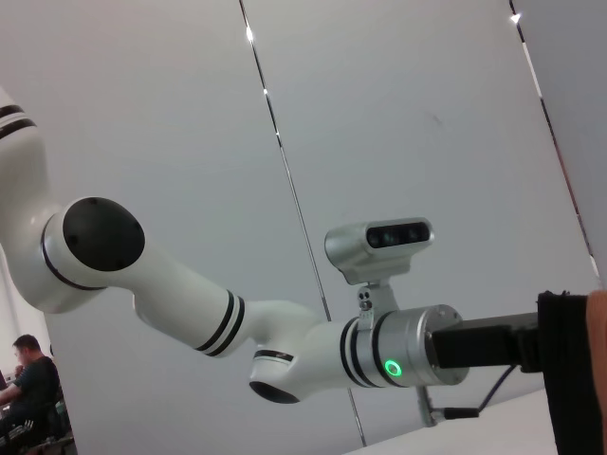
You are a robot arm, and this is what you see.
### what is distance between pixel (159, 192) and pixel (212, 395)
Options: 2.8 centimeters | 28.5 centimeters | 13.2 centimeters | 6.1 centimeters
28.5 centimeters

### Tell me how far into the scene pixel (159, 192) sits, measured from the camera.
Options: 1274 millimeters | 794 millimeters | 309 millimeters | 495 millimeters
794 millimeters

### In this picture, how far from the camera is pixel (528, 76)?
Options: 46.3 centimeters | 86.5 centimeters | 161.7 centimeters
86.5 centimeters

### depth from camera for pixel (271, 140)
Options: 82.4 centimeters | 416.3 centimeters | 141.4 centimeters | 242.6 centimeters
82.4 centimeters

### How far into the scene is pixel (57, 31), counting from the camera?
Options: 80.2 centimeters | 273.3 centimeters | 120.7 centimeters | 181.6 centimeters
80.2 centimeters

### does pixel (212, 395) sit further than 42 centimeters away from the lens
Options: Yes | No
Yes

